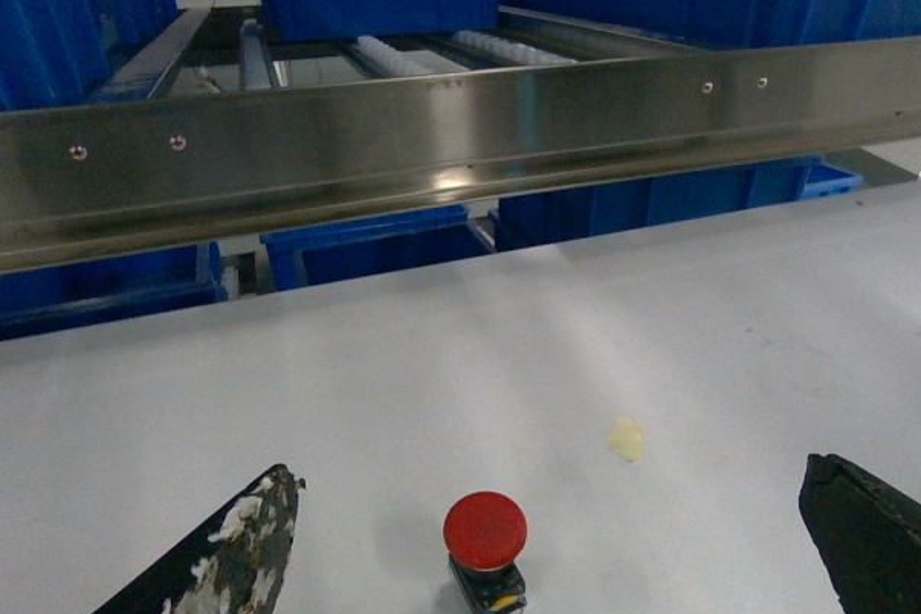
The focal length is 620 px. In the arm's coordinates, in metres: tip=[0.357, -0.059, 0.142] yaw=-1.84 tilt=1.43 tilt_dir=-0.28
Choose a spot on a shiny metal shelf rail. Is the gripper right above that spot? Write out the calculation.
Shiny metal shelf rail: pixel (100, 180)
Going straight down, the gripper lands: below the image
Error right in the image ≈ -0.257 m
Error up in the image ≈ 0.306 m
Image right, in the arm's axes = (cos(yaw), sin(yaw)) = (cos(-1.84), sin(-1.84)) = (-0.266, -0.964)
Image up, in the arm's axes = (-sin(yaw), cos(yaw)) = (0.964, -0.266)
Move = error right * image right + error up * image up = -0.257 * (-0.266, -0.964) + 0.306 * (0.964, -0.266) = (0.363, 0.166) m
Goal = tip + move = (0.357, -0.059) + (0.363, 0.166) = (0.720, 0.107) m
Distance to move = sqrt(0.363^2 + 0.166^2) = 0.399 m
Lined up (within 0.02 m)? 0.399 >= 0.02, so no
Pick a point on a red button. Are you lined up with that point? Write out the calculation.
Red button: pixel (483, 524)
Going straight down, the gripper lands: below the image
Error right in the image ≈ -0.011 m
Error up in the image ≈ 0.101 m
Image right, in the arm's axes = (cos(yaw), sin(yaw)) = (cos(-1.84), sin(-1.84)) = (-0.266, -0.964)
Image up, in the arm's axes = (-sin(yaw), cos(yaw)) = (0.964, -0.266)
Move = error right * image right + error up * image up = -0.011 * (-0.266, -0.964) + 0.101 * (0.964, -0.266) = (0.100, -0.016) m
Goal = tip + move = (0.357, -0.059) + (0.100, -0.016) = (0.457, -0.075) m
Distance to move = sqrt(0.100^2 + (-0.016)^2) = 0.101 m
Lined up (within 0.02 m)? 0.101 >= 0.02, so no
